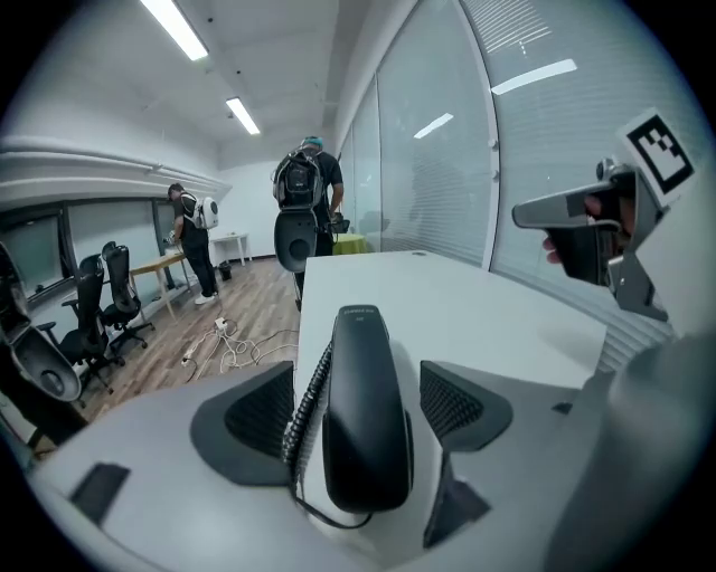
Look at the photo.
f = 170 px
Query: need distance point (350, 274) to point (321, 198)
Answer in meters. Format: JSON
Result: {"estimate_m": 0.914}
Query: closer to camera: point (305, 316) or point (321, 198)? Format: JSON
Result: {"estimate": "point (305, 316)"}
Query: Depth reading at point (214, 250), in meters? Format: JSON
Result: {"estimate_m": 3.408}
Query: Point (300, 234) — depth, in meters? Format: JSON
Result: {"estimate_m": 1.152}
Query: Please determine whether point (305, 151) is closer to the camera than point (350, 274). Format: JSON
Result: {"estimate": false}
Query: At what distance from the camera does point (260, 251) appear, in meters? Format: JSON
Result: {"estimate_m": 4.181}
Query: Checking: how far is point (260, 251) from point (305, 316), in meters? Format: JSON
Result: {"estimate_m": 4.743}
